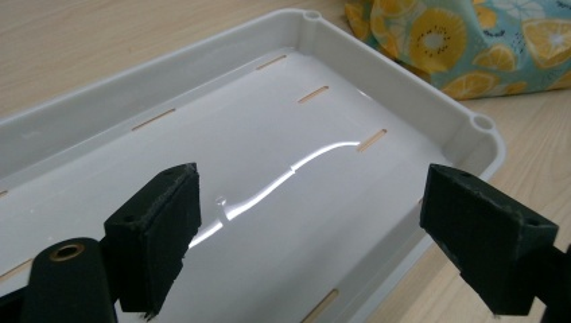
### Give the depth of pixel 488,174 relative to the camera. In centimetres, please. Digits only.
16.9

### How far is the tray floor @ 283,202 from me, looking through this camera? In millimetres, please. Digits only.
193

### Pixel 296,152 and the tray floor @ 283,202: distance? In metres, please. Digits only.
0.042

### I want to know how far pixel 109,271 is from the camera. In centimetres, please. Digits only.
6.6

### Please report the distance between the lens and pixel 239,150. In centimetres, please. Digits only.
21.4

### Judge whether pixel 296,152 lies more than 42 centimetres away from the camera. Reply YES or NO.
NO

